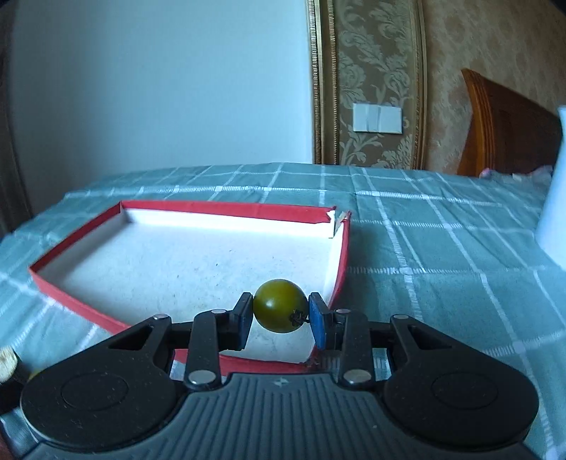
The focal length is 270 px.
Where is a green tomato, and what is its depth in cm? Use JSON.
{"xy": [278, 297], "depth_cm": 13.0}
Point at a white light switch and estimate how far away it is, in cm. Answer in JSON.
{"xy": [370, 117], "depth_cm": 72.4}
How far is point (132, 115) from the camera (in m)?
0.709
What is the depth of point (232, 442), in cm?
3.6
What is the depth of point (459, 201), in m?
0.385
